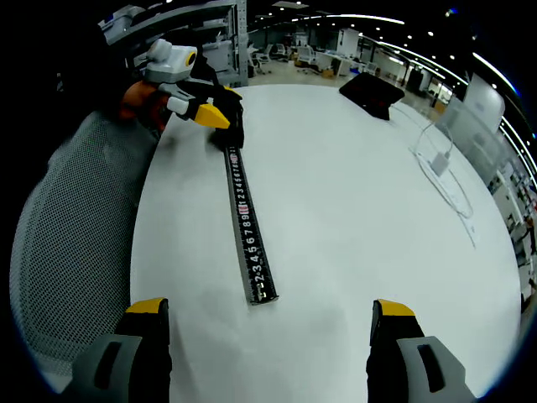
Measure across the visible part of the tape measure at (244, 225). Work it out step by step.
Physical span ≈ 2.4 cm
Edges: (235, 228), (257, 222)
Span in pixels = √((257 − 235)² + (228 − 222)²) = 23 px
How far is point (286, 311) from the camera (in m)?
0.148
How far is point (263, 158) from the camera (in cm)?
26.3
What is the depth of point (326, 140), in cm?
29.8
